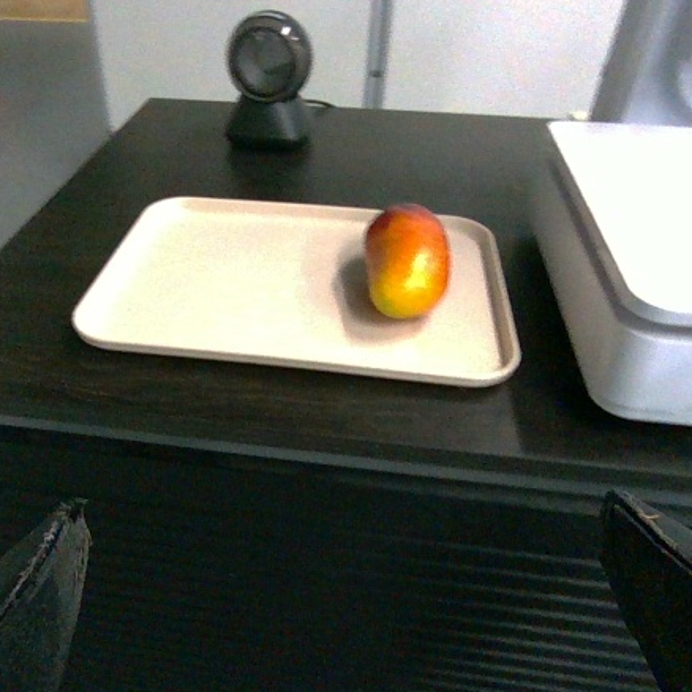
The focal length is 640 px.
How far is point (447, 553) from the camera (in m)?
0.409
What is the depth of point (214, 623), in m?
0.494
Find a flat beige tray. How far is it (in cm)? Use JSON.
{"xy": [237, 285], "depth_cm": 49.4}
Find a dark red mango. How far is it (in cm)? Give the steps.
Position in the image: (408, 259)
Opposite edges: (365, 266), (450, 258)
Size in pixels = sqrt((450 - 365)^2 + (266 - 258)^2) = 85 px
Actual size: about 5.9 cm
Distance from the camera = focal length * actual size / size in pixels = 640 * 5.9 / 85 = 44.4 cm
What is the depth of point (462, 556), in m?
0.409
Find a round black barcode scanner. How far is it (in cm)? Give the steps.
Position in the image: (267, 75)
Opposite edges: (231, 79), (307, 79)
Size in pixels = 307 - 231 = 76 px
Actual size: about 8.3 cm
Distance from the camera = focal length * actual size / size in pixels = 640 * 8.3 / 76 = 69.9 cm
